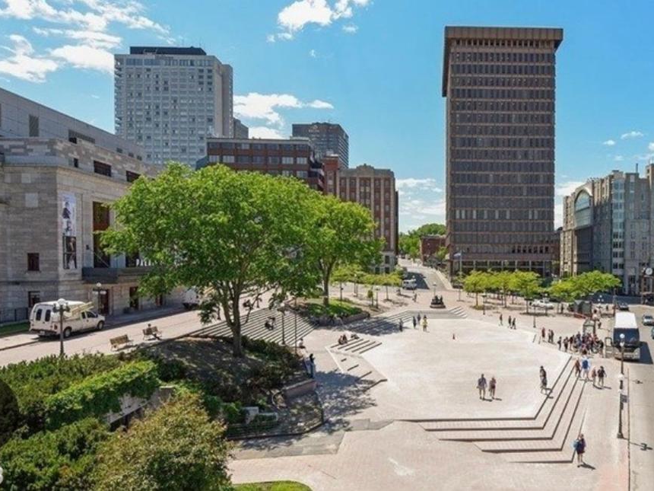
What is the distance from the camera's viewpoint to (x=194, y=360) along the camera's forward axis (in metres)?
29.7

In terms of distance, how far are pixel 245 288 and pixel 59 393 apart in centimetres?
1671

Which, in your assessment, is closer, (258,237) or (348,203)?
(258,237)

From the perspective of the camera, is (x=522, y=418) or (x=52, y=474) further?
(x=522, y=418)

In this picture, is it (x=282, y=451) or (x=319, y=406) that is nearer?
(x=282, y=451)

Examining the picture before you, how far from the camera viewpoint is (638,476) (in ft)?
65.5

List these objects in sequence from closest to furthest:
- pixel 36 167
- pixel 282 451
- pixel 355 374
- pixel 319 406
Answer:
1. pixel 282 451
2. pixel 319 406
3. pixel 355 374
4. pixel 36 167

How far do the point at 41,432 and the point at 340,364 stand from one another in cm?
2195

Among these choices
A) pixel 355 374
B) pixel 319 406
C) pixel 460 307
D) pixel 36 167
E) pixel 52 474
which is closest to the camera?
pixel 52 474

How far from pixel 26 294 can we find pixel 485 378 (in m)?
36.6

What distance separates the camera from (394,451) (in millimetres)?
21823

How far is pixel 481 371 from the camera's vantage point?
34.4m

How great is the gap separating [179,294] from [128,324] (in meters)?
14.0

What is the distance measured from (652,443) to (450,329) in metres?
30.4

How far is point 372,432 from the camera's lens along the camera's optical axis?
23979mm

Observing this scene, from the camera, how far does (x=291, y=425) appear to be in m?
25.1

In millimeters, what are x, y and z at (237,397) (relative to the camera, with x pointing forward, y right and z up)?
(26211, -4697, -8034)

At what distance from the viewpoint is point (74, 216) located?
42839mm

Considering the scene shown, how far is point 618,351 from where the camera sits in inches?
1685

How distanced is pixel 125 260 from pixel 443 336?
109ft

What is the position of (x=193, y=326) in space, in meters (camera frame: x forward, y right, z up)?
(40.50, -10.82, -6.56)

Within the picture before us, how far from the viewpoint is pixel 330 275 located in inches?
2453

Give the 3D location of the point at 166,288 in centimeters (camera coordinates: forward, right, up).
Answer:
(3025, -968, -258)
